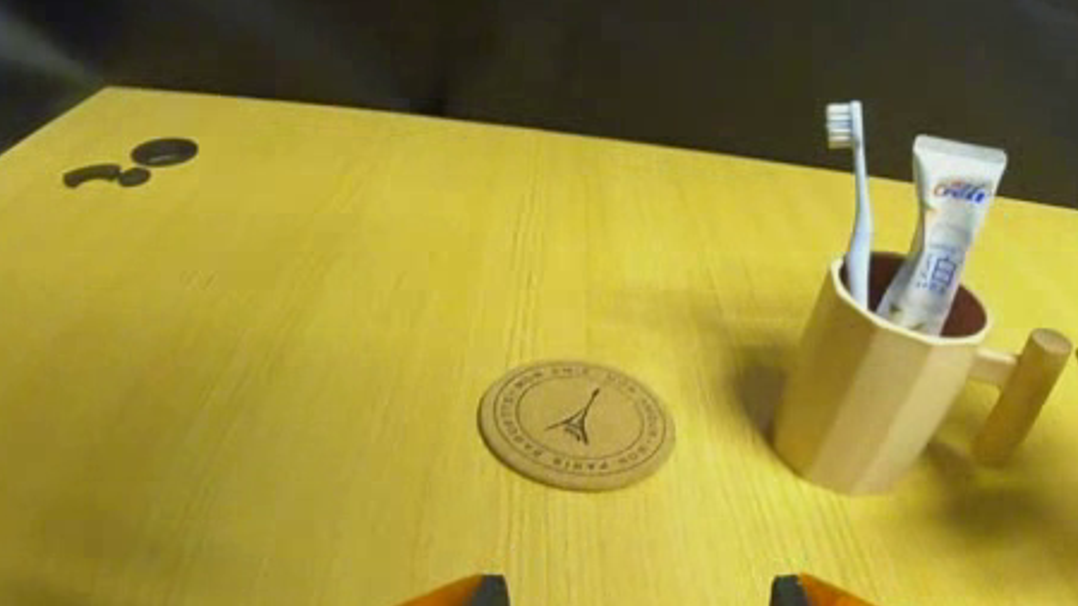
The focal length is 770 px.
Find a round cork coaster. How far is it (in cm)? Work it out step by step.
Pixel: (578, 432)
Opposite edges: (479, 415), (674, 435)
Size in the image = √((674 − 479)² + (435 − 415)²) = 196 px
True size ≈ 9.1 cm
Depth = focal length × true size ÷ size in the image = 770 × 9.1 ÷ 196 = 35.8 cm
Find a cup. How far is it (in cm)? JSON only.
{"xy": [877, 379], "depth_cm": 30.5}
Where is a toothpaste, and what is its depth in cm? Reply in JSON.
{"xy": [952, 164], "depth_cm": 30.6}
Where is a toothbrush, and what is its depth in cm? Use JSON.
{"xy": [856, 264], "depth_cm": 33.5}
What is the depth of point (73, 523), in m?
0.215
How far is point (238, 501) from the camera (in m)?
0.255
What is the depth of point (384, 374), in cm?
34.7
